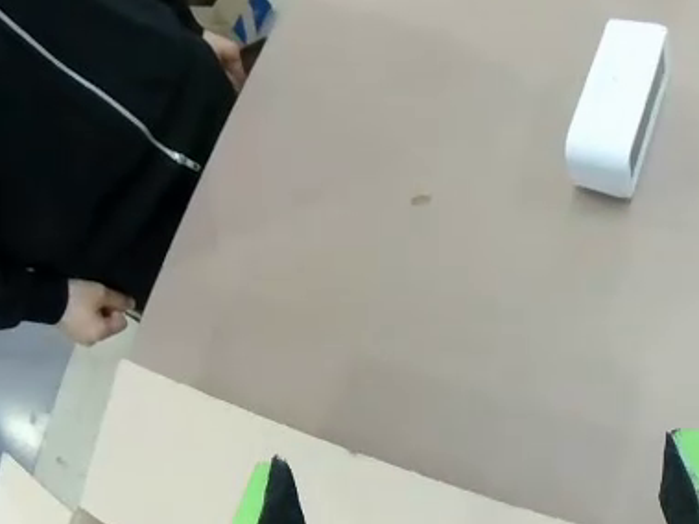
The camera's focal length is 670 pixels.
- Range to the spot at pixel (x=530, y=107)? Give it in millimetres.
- 552 millimetres.
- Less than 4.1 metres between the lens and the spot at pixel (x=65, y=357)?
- Yes.
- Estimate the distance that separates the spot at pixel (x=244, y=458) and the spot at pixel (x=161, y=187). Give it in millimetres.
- 399 millimetres.
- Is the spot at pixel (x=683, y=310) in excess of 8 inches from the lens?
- Yes.
